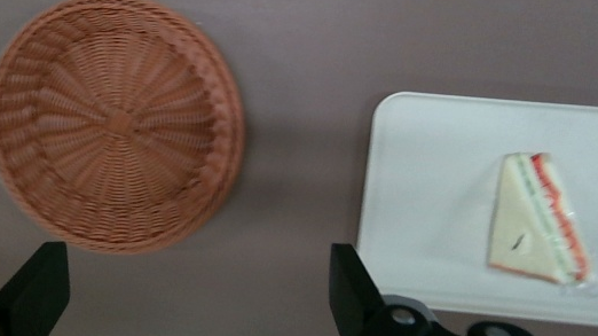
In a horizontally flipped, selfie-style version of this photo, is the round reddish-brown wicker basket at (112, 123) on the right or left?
right
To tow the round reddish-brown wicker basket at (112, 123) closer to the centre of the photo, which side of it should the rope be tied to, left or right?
right
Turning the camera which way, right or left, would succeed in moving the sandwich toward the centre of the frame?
right
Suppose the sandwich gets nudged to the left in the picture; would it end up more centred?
yes
